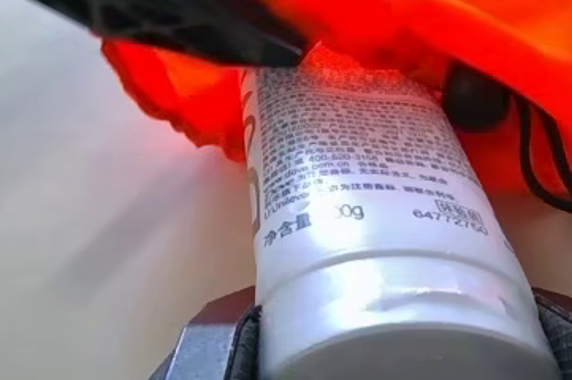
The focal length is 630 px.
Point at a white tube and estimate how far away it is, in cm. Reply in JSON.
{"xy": [406, 355], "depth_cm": 7.4}
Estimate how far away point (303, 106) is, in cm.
12.3
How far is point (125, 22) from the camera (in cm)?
13.4
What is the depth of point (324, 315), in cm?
7.5
